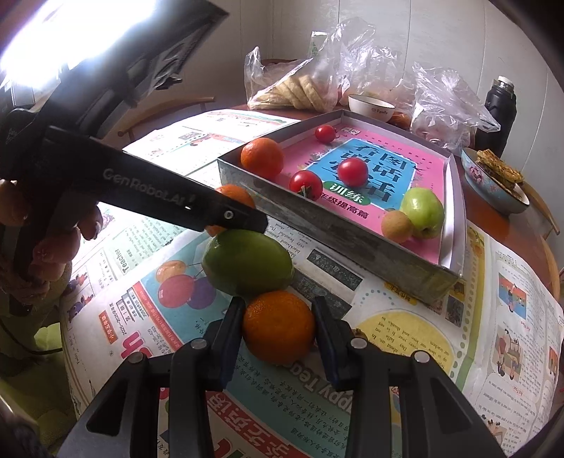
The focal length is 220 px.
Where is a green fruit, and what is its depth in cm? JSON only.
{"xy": [243, 263], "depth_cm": 11.4}
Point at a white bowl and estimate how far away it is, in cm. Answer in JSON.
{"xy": [374, 109], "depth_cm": 35.9}
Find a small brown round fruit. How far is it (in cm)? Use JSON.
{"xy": [396, 224], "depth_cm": 14.4}
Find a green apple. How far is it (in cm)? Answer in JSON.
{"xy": [420, 205], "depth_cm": 14.3}
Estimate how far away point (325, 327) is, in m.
0.090
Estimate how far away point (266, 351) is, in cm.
9.2
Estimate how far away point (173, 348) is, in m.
0.112
